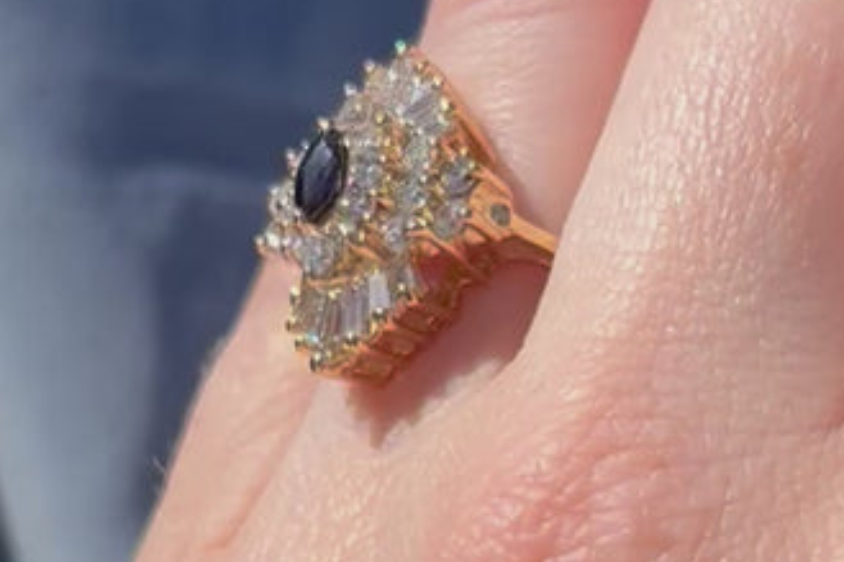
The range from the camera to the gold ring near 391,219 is 174 millimeters.
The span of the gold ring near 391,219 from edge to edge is 17 millimeters.
